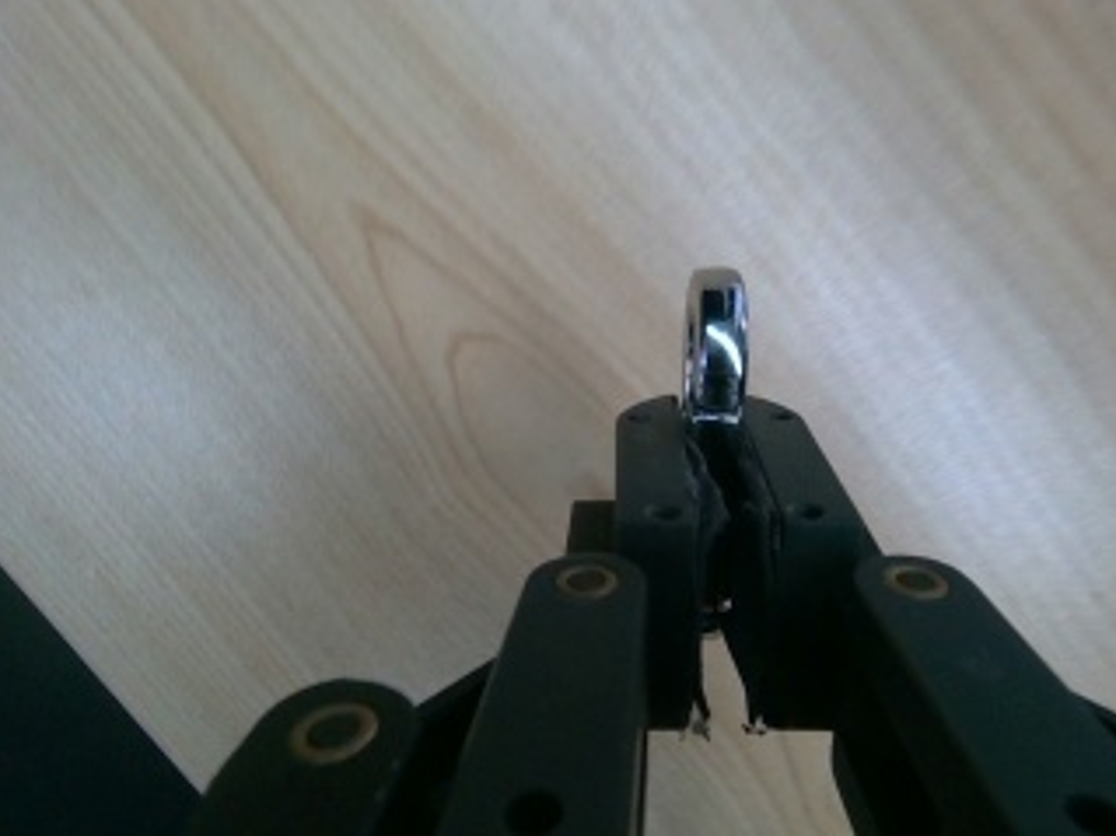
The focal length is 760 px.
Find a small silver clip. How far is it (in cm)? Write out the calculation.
Position in the image: (715, 369)
Edges: (715, 271), (715, 421)
Size in pixels = 421 - 271 = 150 px
Physical size ≈ 2.0 cm
Depth = focal length * physical size / size in pixels = 760 * 2.0 / 150 = 10.1 cm
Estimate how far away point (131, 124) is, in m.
0.147
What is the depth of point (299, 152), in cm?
14.8
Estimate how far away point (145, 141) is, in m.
0.147
